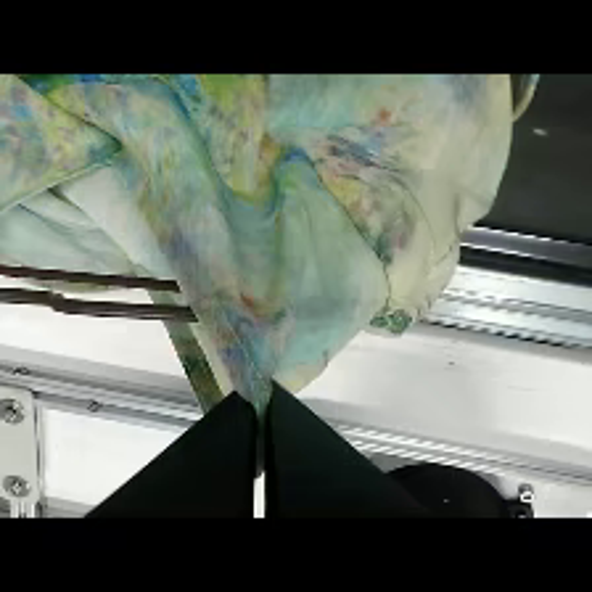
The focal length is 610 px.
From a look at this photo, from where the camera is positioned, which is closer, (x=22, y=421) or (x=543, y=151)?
(x=543, y=151)

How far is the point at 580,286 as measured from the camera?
340 millimetres

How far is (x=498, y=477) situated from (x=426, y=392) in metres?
0.082

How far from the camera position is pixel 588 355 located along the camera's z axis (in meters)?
0.361

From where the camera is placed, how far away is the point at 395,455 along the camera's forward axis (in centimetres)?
41.4

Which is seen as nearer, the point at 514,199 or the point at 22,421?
the point at 514,199

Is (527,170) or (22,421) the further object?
(22,421)

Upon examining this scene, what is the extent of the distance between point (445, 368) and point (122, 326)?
0.210 metres

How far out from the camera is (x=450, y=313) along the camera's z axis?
361mm

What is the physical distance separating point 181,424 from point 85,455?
8.7cm

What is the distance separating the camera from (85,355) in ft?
1.374

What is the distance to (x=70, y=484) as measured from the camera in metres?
0.476

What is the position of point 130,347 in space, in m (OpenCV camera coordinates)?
(-0.085, 0.013, 0.409)

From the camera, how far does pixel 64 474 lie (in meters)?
0.472

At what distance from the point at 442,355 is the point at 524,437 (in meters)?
0.082

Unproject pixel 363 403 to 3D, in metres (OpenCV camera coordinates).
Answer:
(0.070, 0.050, 0.401)

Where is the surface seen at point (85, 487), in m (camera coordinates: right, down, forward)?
(-0.134, 0.125, 0.474)

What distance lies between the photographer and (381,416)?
403 millimetres

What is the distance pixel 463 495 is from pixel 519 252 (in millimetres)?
168

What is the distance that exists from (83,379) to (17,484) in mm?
121

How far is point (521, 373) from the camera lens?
373mm
